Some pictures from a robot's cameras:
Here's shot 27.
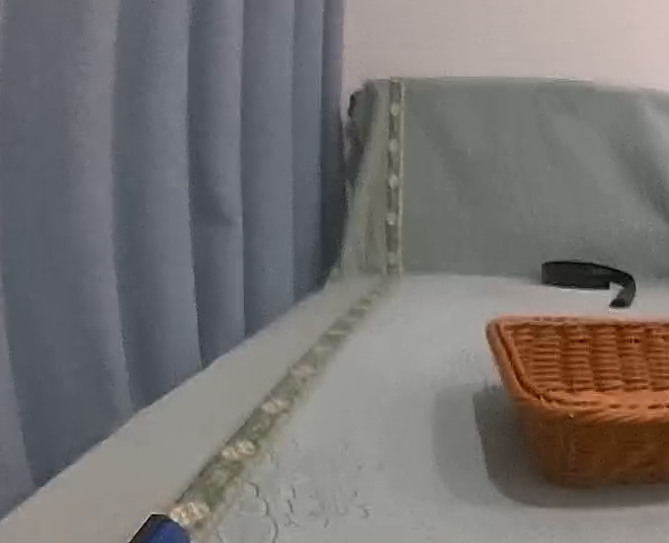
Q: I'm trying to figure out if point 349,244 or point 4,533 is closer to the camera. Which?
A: Point 4,533
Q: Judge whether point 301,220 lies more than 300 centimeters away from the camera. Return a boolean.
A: False
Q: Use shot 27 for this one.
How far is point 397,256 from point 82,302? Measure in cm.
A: 83.0 centimeters
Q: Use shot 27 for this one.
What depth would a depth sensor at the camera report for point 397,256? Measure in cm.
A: 129.6 centimeters
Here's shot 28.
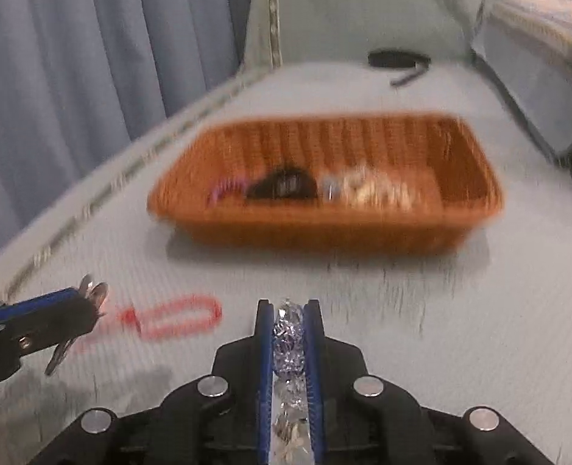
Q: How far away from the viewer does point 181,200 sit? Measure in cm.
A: 34.3 centimeters
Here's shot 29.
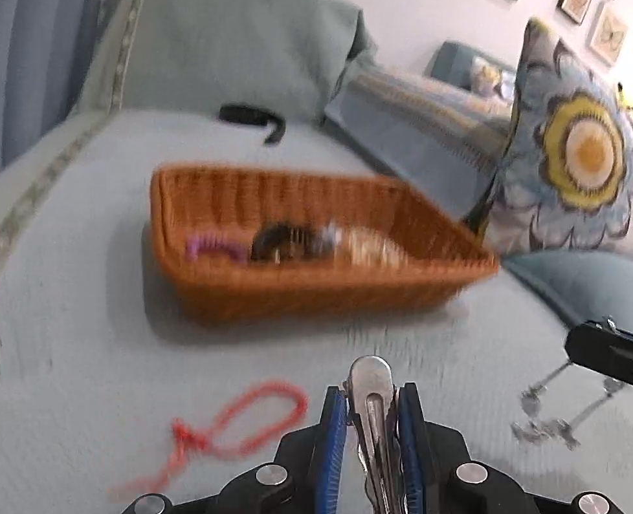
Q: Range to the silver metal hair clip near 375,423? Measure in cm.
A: 10.8 centimeters
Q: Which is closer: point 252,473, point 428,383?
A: Point 252,473
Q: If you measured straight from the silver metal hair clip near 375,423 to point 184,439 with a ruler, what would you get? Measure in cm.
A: 12.9 centimeters
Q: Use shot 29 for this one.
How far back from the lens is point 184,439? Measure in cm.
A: 18.9 centimeters
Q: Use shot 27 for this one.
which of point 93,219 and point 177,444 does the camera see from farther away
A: Point 93,219
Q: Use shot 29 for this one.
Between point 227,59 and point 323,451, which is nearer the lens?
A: Point 323,451
